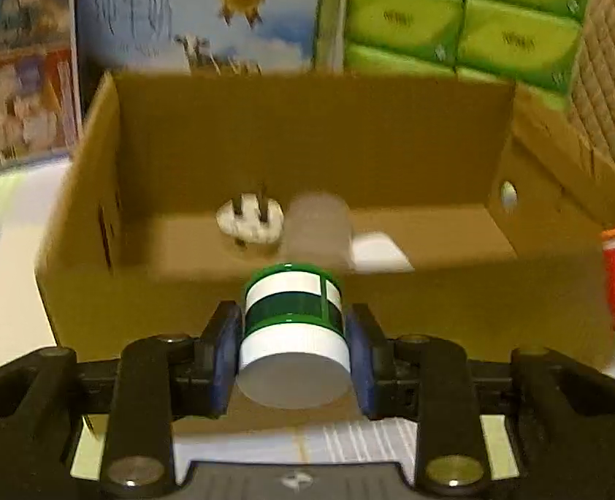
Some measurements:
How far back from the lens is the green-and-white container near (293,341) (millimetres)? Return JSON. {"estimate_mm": 126}
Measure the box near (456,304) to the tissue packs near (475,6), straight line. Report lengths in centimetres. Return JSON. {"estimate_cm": 38.8}
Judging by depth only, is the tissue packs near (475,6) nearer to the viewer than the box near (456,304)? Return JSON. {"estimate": false}
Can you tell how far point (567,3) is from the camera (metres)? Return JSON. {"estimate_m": 0.462}
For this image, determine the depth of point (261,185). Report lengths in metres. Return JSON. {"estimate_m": 0.435}
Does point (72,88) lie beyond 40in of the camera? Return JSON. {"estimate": false}
